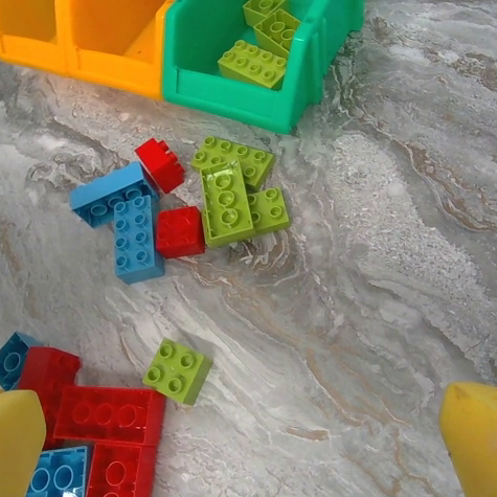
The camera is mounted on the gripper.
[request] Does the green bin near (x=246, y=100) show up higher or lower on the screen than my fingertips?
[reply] Higher
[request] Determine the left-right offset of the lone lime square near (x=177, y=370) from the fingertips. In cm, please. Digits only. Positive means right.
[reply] -3.8
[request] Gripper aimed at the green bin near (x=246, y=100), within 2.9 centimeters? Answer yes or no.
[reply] No
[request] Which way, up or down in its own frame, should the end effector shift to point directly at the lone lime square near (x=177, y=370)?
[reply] down
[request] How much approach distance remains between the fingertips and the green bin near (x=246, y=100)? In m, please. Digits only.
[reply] 0.262
